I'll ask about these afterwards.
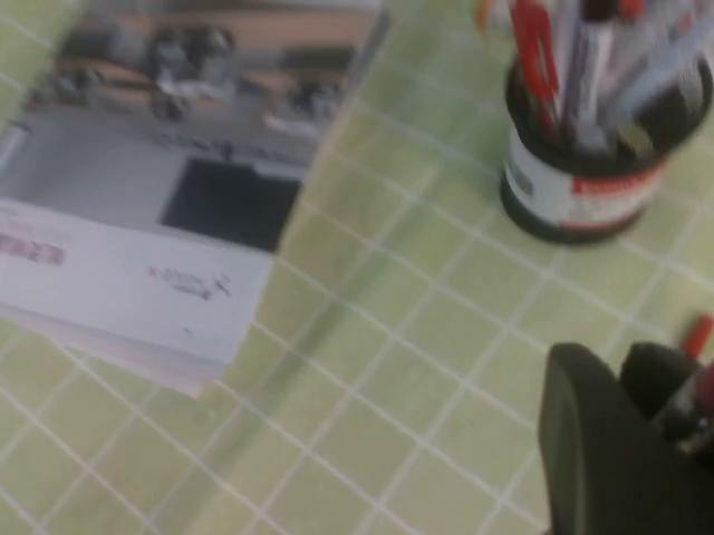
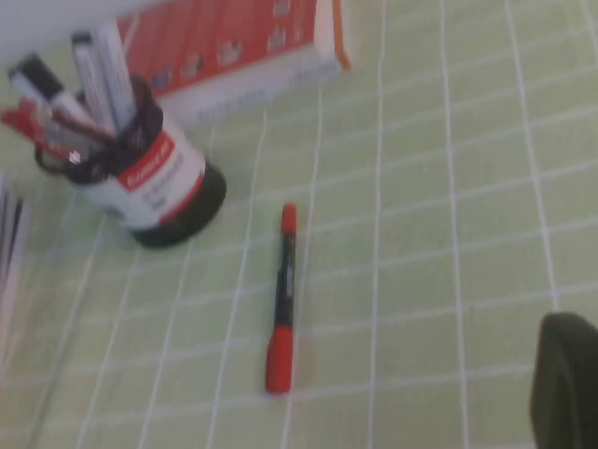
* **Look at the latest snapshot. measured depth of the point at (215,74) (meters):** 0.580
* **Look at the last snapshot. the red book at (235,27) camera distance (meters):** 0.612
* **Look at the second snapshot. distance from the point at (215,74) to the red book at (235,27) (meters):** 0.057
